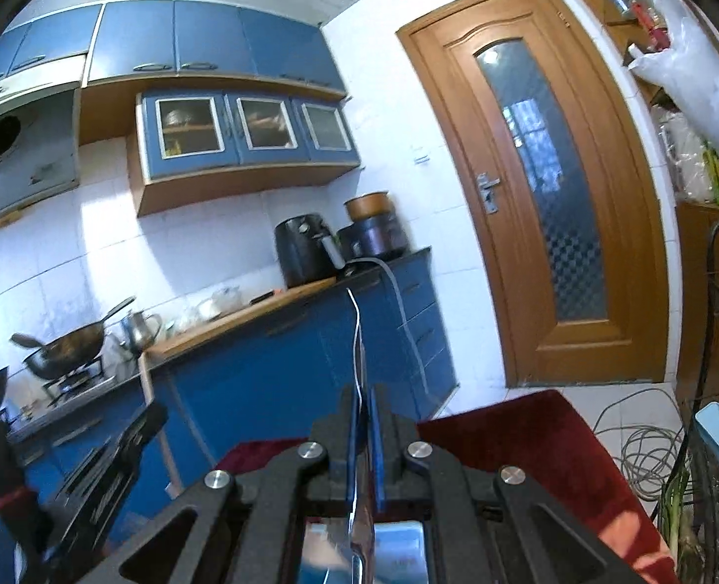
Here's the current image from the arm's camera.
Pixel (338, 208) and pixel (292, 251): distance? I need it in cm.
Roughly 65.6 cm in a straight line.

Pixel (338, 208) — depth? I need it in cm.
That's 174.5 cm.

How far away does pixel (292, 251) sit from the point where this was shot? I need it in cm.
119.5 cm, roughly.

